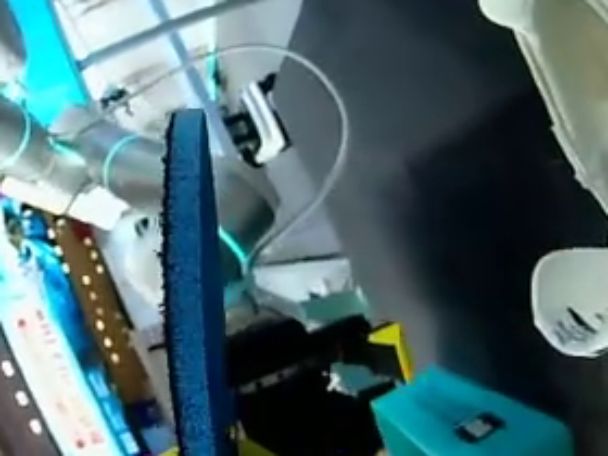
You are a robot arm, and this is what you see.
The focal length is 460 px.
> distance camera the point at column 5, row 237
5.58 m.
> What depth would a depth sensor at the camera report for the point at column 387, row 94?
0.58 m.
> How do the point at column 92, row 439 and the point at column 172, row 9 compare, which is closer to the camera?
The point at column 172, row 9.
